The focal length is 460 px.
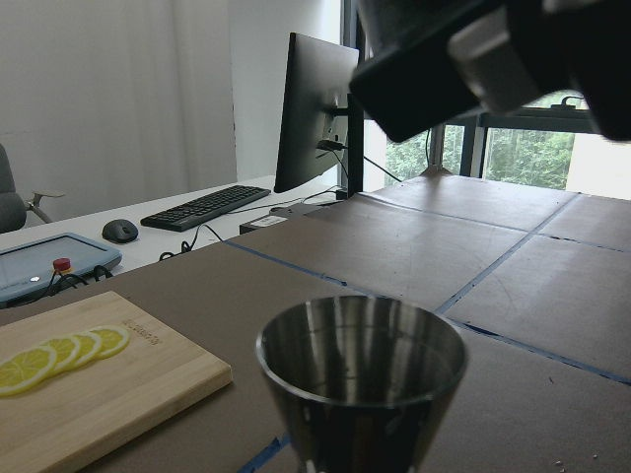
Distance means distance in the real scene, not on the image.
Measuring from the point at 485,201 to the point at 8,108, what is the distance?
7.203ft

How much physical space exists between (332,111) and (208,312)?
73.9 centimetres

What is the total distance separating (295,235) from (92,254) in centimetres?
43.1

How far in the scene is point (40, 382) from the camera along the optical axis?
398 mm

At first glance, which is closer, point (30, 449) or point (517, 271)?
point (30, 449)

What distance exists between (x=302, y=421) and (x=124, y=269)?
34.81 inches

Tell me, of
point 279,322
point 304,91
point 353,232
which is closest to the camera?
point 279,322

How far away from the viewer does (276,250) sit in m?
0.75

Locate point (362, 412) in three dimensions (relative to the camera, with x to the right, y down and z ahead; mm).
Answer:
(13, 49, 129)

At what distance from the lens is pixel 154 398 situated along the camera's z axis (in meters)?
0.38

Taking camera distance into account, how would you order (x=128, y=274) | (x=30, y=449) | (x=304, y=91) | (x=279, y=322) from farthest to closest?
(x=304, y=91) > (x=128, y=274) > (x=30, y=449) > (x=279, y=322)

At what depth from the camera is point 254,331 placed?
51.6cm

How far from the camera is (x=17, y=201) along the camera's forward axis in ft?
6.68

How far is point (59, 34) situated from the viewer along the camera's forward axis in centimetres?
224.7

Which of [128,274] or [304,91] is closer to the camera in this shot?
[128,274]

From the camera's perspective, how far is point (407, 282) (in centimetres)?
63.9

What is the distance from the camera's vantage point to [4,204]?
6.520 ft

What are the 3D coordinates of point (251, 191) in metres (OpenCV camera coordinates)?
(-0.209, -0.155, 1.493)

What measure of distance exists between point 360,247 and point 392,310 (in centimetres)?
57.6

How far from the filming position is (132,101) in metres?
2.60

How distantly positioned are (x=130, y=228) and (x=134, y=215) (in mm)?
202

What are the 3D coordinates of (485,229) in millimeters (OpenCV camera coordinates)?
(318, -19, 861)

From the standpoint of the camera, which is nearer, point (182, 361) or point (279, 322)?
point (279, 322)
